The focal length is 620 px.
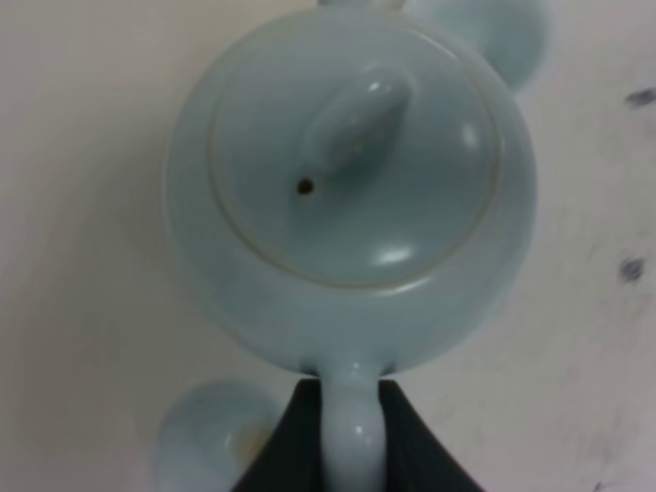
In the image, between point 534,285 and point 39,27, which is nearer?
point 534,285

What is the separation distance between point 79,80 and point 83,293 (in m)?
0.105

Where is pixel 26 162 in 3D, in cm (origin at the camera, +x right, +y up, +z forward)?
(-15.0, 4.3, 30.5)

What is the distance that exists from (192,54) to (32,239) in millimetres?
116

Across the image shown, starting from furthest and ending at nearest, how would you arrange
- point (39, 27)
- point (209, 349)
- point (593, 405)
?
point (39, 27) > point (209, 349) > point (593, 405)

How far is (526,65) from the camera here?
0.784 ft

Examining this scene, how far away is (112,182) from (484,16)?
0.596ft

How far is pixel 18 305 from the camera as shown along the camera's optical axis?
29.4cm

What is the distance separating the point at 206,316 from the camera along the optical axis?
0.912ft

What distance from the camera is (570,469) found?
24.4 centimetres

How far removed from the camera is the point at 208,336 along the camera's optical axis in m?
0.277

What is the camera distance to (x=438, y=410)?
25.6 centimetres

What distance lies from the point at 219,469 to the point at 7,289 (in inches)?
5.38

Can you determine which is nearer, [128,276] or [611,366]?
[611,366]

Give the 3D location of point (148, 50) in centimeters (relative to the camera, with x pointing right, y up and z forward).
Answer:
(-9.0, 9.7, 30.3)

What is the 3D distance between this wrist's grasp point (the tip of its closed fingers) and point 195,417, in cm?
13.0

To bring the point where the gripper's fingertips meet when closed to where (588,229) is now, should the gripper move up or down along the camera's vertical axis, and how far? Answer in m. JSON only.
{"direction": "up", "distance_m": 0.039}

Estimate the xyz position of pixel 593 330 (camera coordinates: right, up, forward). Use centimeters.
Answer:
(10.4, -3.2, 25.1)

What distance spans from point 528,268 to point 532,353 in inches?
1.37

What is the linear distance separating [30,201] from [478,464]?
237 mm

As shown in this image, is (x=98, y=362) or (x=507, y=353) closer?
(x=507, y=353)

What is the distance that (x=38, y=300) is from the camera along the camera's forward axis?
0.293m

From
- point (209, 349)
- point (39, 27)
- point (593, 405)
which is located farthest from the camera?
point (39, 27)

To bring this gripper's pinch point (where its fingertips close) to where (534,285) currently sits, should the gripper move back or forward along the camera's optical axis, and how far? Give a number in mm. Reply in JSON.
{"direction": "forward", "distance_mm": 133}

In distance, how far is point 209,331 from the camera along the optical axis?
0.909 ft

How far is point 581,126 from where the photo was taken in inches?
10.38

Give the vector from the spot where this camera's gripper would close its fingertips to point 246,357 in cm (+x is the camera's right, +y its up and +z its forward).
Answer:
(-4.2, -1.7, 14.9)
